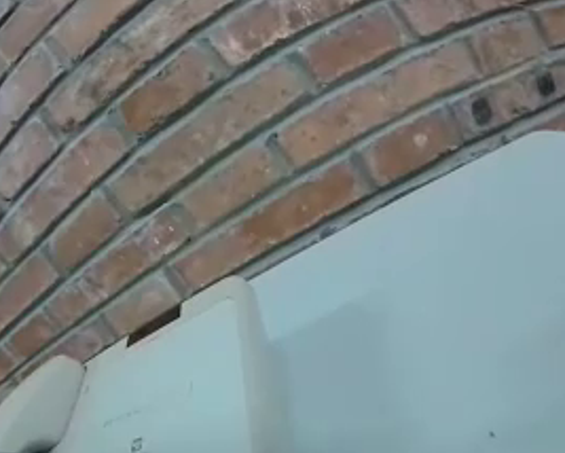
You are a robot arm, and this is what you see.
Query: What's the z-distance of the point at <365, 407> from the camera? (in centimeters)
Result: ~15.2 cm
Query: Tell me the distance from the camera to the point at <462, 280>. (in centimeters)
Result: ~21.6 cm
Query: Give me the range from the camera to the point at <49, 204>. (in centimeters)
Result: ~33.7 cm
